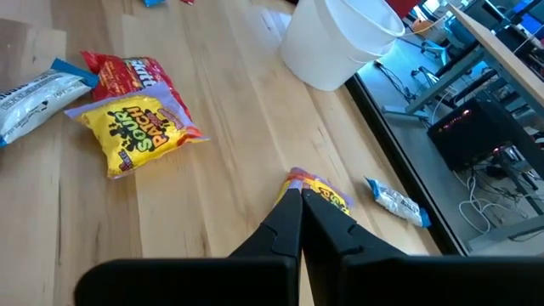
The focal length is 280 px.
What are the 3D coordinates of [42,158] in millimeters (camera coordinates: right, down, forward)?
(-151, 3, 175)

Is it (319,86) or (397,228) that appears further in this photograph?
(319,86)

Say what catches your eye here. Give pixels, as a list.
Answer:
- yellow packet (317,188)

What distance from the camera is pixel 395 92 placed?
2.837 metres

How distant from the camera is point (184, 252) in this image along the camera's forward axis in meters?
0.187

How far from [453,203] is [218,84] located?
2414mm

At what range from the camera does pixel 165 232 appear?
18.8 cm

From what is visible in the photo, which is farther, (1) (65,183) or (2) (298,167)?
(2) (298,167)

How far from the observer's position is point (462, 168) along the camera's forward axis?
2.445 m

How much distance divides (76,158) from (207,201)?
0.094 metres

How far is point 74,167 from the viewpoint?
0.597 feet

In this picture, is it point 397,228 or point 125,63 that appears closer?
point 125,63

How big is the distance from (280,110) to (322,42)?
10.2 centimetres

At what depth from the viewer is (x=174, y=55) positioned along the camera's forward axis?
29.0 centimetres

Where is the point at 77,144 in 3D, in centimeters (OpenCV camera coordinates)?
(-14.0, -0.6, 19.1)

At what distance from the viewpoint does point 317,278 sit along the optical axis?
79mm

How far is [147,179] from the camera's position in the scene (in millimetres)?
202

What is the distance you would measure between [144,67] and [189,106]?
0.051 metres
